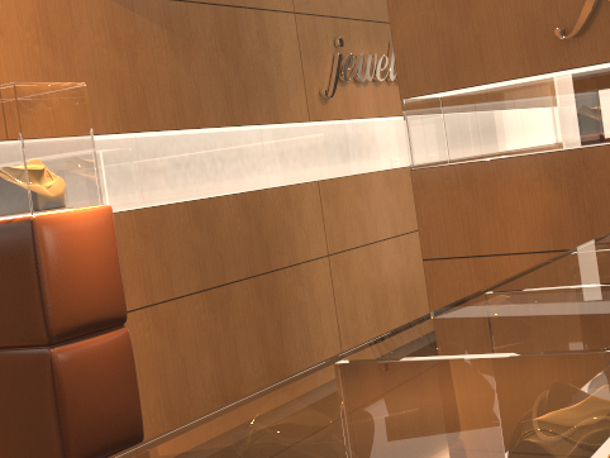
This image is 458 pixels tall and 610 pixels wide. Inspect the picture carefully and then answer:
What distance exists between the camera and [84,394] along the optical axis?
4318 mm

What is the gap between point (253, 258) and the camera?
22.5 feet

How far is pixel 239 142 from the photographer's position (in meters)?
6.86

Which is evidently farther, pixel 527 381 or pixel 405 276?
pixel 405 276

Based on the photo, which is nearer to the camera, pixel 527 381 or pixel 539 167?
pixel 527 381

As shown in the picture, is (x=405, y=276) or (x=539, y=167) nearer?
(x=539, y=167)

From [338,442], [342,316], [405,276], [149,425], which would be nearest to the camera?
[338,442]

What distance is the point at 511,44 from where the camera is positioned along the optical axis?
19.0 ft

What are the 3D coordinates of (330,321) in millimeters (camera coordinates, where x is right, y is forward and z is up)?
(177, 7597, -624)

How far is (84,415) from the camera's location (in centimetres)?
431

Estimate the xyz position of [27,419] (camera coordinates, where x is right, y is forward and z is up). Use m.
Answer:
(-1.04, 4.30, -0.71)

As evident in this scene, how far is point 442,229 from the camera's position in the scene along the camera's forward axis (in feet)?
20.5

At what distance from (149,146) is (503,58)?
76.9 inches

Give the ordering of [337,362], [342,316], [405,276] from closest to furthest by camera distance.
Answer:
[337,362]
[342,316]
[405,276]

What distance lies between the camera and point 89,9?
5776 millimetres

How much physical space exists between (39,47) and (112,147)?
26.2 inches

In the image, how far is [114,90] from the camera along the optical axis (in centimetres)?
589

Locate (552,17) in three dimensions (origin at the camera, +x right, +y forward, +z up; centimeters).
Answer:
(126, 562, 108)

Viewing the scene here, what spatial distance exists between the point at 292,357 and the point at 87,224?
295 centimetres

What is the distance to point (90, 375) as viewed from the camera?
4.36 metres

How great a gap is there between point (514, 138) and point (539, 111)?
0.21 m

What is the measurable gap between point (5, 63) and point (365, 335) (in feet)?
11.9

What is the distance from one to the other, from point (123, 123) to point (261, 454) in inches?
190
